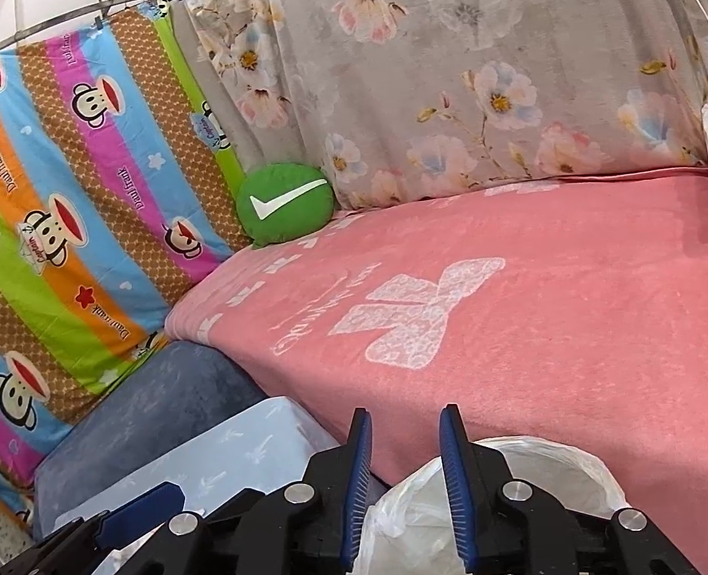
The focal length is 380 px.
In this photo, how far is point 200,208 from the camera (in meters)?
1.241

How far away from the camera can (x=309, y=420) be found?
0.565m

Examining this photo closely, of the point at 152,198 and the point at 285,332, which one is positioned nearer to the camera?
the point at 285,332

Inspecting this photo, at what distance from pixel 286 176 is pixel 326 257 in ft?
1.744

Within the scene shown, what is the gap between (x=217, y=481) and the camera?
472 mm

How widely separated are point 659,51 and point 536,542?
0.863 meters

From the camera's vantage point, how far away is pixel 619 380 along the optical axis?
0.297m

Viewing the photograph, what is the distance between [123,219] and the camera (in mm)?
1020

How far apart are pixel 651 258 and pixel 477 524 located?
0.533 m

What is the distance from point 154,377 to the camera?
38.16 inches

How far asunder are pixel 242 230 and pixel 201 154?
0.330 m

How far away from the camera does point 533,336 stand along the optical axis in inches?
16.24

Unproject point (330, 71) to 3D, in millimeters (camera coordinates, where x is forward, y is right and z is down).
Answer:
(995, -88, -639)

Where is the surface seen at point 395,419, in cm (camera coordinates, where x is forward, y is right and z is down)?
(45.7, 5.1, 16.5)

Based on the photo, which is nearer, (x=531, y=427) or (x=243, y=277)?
(x=531, y=427)

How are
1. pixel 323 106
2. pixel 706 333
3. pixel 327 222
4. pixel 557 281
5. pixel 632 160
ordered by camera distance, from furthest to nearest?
pixel 327 222 → pixel 323 106 → pixel 632 160 → pixel 557 281 → pixel 706 333

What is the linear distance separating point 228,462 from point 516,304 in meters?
0.473

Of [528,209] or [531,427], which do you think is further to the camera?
[528,209]

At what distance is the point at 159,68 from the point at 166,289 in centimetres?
78.6

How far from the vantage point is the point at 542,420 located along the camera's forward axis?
1.020ft

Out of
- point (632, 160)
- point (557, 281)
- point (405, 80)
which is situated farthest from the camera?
point (405, 80)

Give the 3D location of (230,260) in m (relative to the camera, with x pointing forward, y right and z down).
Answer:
(1.312, -0.439, -0.102)

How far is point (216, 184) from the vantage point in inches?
50.56
